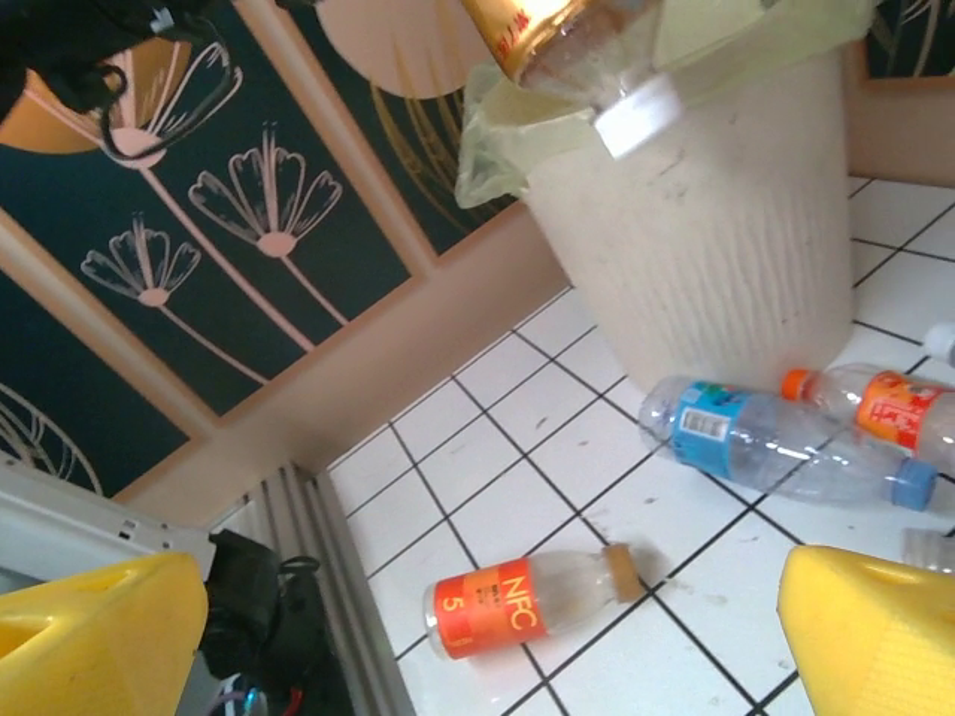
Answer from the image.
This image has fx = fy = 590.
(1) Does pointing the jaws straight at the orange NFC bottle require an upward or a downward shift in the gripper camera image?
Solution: down
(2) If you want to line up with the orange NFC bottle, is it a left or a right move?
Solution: right
